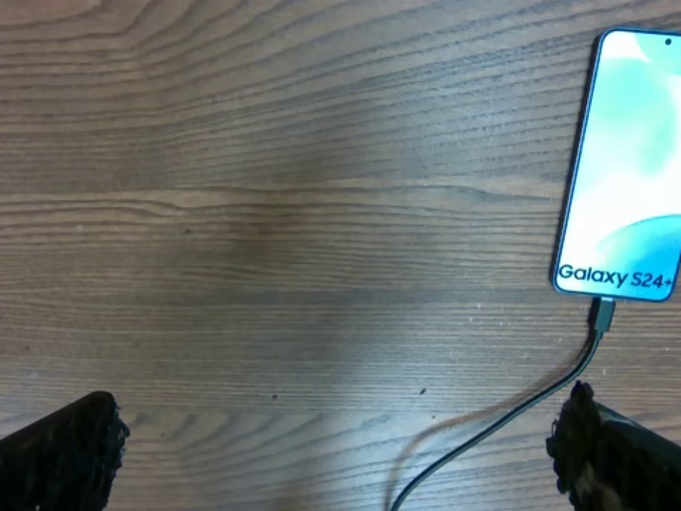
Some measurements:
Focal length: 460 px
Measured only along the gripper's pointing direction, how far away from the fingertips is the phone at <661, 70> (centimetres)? 21.4 centimetres
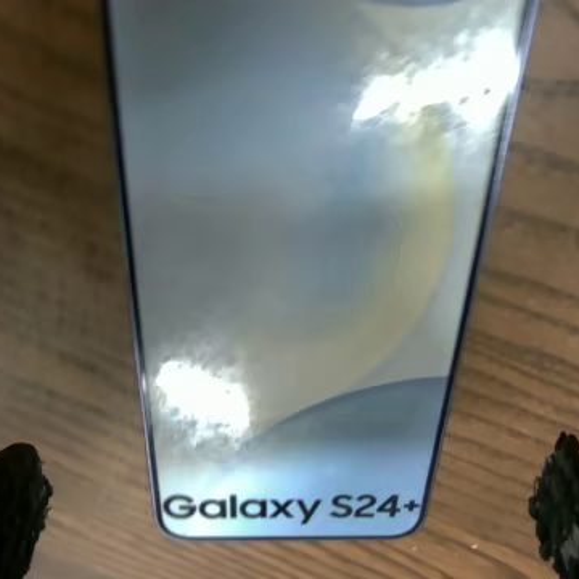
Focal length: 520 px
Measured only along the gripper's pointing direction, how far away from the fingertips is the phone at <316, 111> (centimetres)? 3.3 centimetres
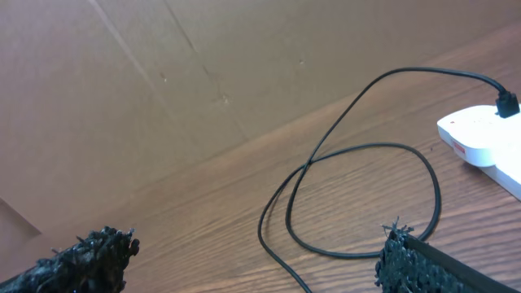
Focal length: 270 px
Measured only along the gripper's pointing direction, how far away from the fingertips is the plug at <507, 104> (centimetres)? 16.0 centimetres
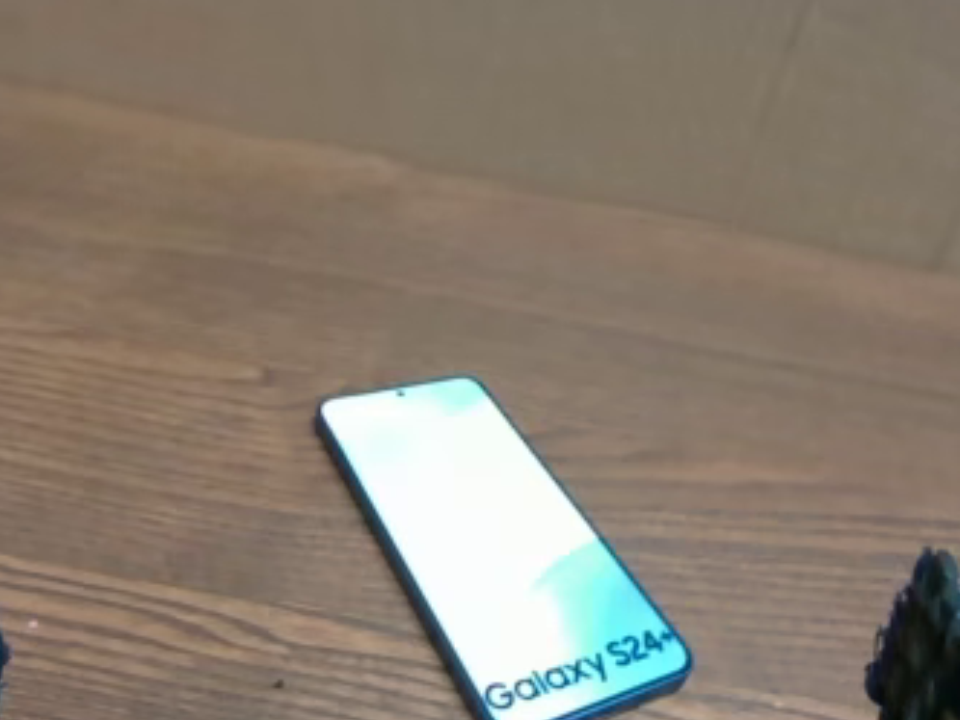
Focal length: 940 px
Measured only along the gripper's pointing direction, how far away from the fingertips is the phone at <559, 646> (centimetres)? 14.3 centimetres
